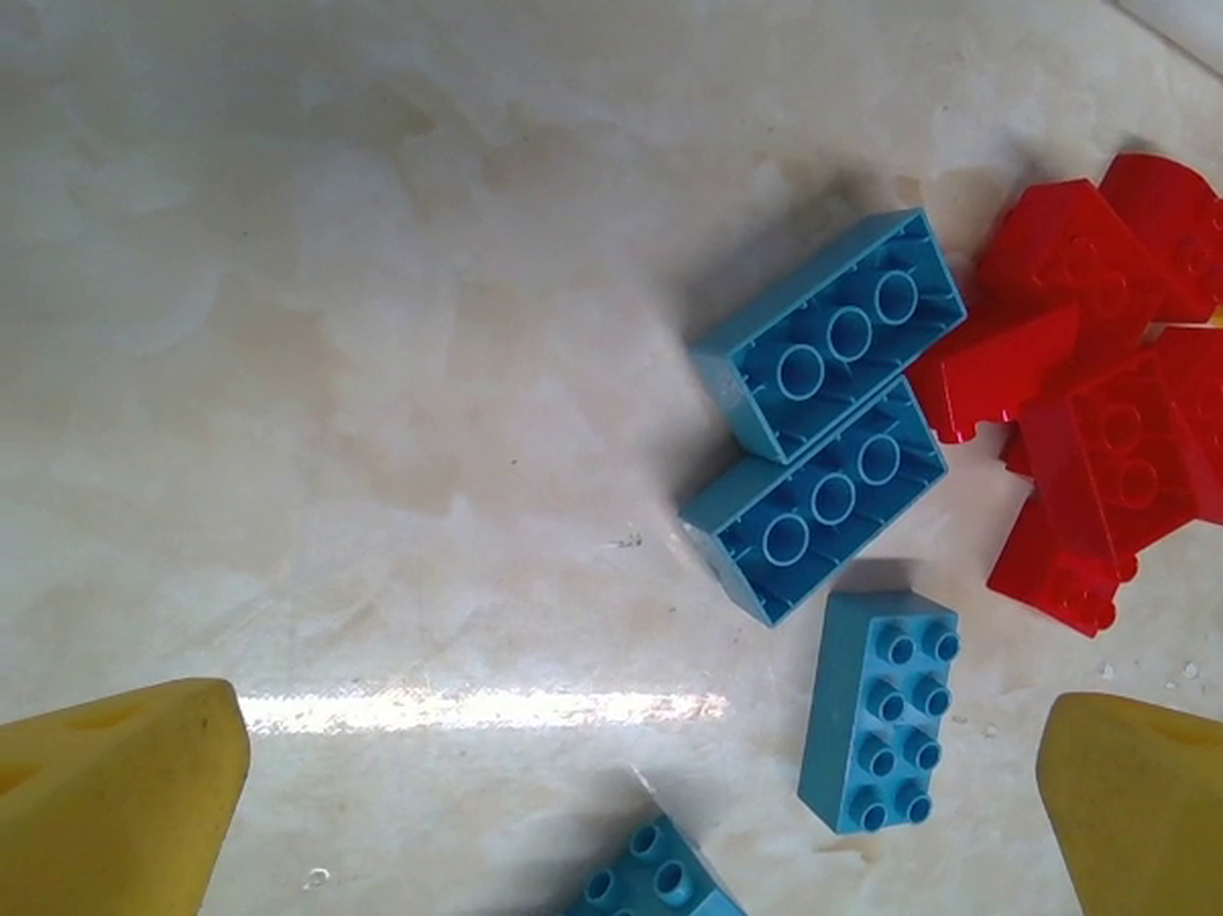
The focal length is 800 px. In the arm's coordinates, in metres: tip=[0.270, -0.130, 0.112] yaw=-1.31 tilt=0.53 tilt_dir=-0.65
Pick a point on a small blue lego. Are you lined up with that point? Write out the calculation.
Small blue lego: pixel (888, 650)
Where the gripper would land: (458, 527)
Error right in the picture ≈ 0.106 m
Error up in the picture ≈ -0.038 m
Picture right, in the arm's axes = (cos(yaw), sin(yaw)) = (cos(-1.31), sin(-1.31)) = (0.258, -0.966)
Picture up, in the arm's axes = (-sin(yaw), cos(yaw)) = (0.966, 0.258)
Move = error right × picture right + error up × picture up = 0.106 × (0.258, -0.966) + (-0.038) × (0.966, 0.258) = (-0.009, -0.112) m
Goal = tip + move = (0.270, -0.130) + (-0.009, -0.112) = (0.261, -0.242) m
Distance to move = √((-0.009)² + (-0.112)²) = 0.112 m
Lined up (within 0.02 m)? 0.112 ≥ 0.02, so no
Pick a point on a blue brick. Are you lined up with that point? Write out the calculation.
Blue brick: pixel (839, 326)
Where the gripper would land: (458, 527)
Error right in the picture ≈ 0.089 m
Error up in the picture ≈ 0.046 m
Picture right, in the arm's axes = (cos(yaw), sin(yaw)) = (cos(-1.31), sin(-1.31)) = (0.258, -0.966)
Picture up, in the arm's axes = (-sin(yaw), cos(yaw)) = (0.966, 0.258)
Move = error right × picture right + error up × picture up = 0.089 × (0.258, -0.966) + 0.046 × (0.966, 0.258) = (0.067, -0.074) m
Goal = tip + move = (0.270, -0.130) + (0.067, -0.074) = (0.337, -0.204) m
Distance to move = √(0.067² + (-0.074)²) = 0.100 m
Lined up (within 0.02 m)? 0.100 ≥ 0.02, so no
